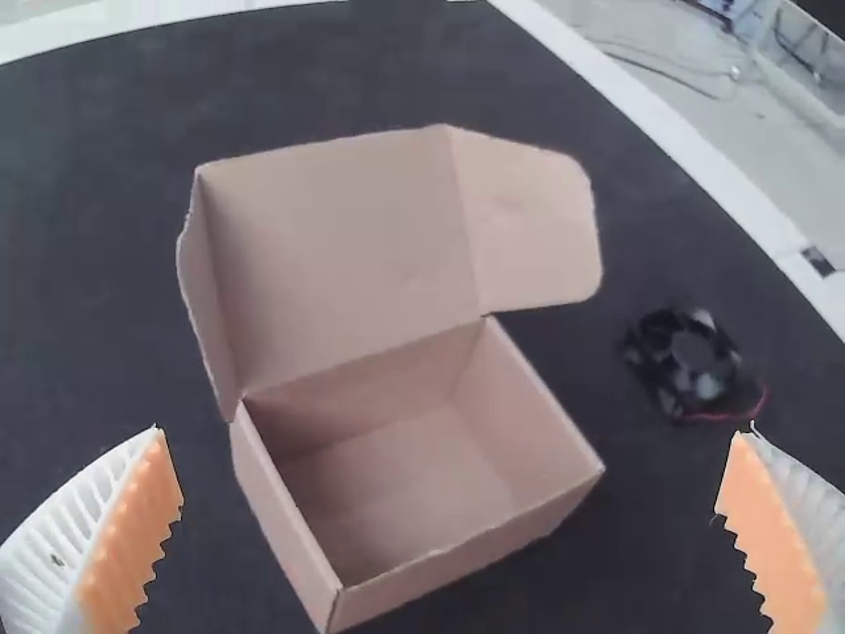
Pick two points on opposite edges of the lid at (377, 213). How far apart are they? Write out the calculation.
True size ≈ 12.5 cm
Edges: (351, 137), (419, 337)
Size in pixels = √((419 − 351)² + (337 − 137)²) = 211 px
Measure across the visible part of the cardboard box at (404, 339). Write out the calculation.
True size ≈ 26.3 cm
Edges: (366, 136), (450, 581)
Size in pixels = √((450 − 366)² + (581 − 136)²) = 453 px
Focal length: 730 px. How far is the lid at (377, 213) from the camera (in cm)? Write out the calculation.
Distance from the camera = focal length × true size / size in pixels = 730 × 12.5 / 211 = 43.2 cm
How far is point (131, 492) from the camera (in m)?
0.106
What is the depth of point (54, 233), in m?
0.533
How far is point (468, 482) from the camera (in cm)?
47.9
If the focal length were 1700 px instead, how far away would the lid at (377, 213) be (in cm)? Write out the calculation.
Distance from the camera = focal length × true size / size in pixels = 1700 × 12.5 / 211 = 100.7 cm
